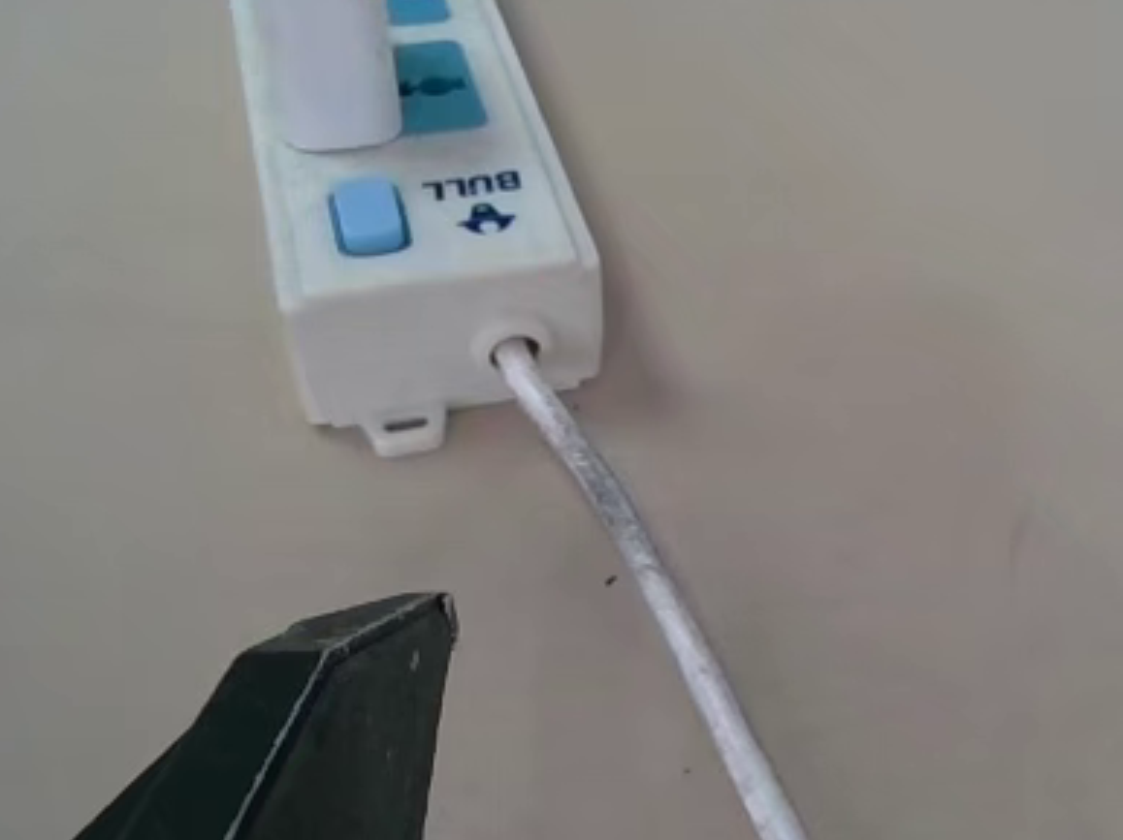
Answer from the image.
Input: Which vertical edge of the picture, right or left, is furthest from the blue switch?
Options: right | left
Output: right
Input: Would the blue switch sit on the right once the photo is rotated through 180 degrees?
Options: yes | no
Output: yes
